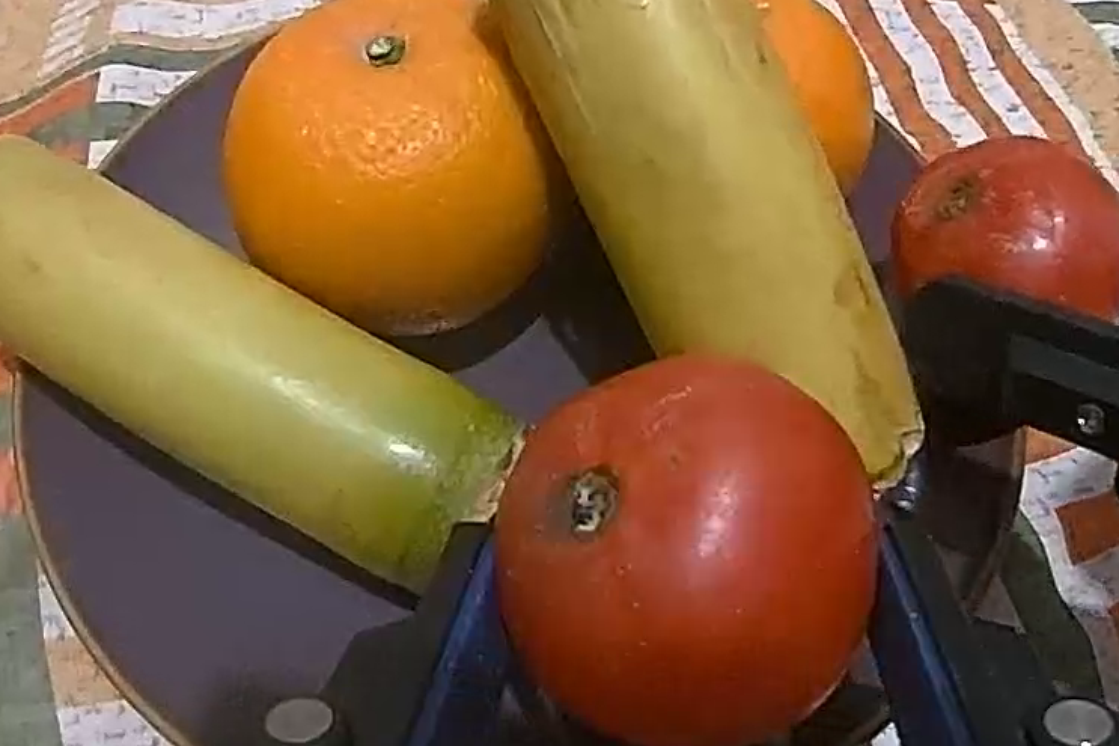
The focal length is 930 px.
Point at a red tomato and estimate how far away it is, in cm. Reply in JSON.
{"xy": [687, 523], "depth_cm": 9.5}
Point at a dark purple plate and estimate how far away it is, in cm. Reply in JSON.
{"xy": [193, 591], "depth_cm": 13.0}
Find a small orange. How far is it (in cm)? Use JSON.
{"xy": [386, 155], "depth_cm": 14.0}
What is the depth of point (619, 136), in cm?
13.2
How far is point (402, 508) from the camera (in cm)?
12.5
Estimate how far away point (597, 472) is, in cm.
10.2
